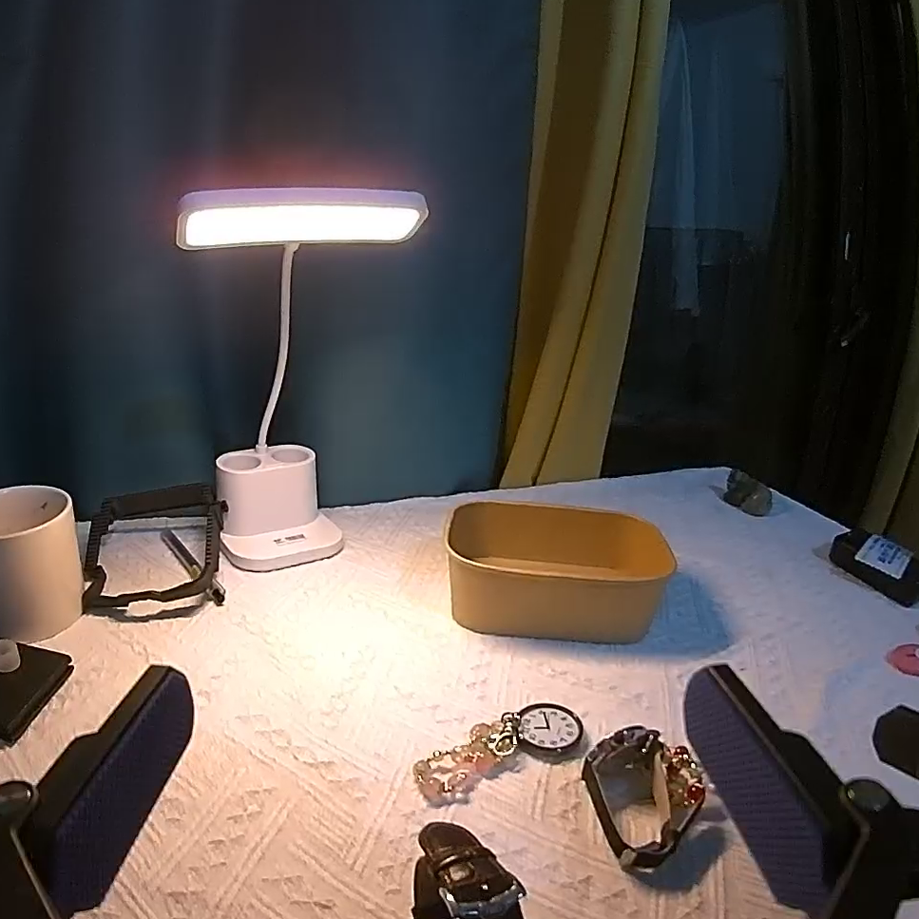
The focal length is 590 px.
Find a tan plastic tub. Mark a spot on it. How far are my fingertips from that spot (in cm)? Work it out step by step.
Where the fingertips would meet: at (434, 653), depth ≈ 13.1 cm
Tan plastic tub: at (603, 588), depth ≈ 37.1 cm
Forward = object depth − fingertip depth = 37.1 − 13.1 = 24.0 cm
Right of the fingertips ≈ 11.1 cm
Down from the fingertips ≈ 2.3 cm
Distance = √(forward² + right² + down²) = √(24.0² + 11.1² + 2.3²) = 26.5 cm
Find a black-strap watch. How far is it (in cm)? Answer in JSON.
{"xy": [467, 901], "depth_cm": 15.1}
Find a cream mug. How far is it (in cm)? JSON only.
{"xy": [12, 541], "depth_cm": 29.8}
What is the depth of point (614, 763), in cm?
26.8
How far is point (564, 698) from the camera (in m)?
0.34
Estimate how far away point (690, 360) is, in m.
1.25
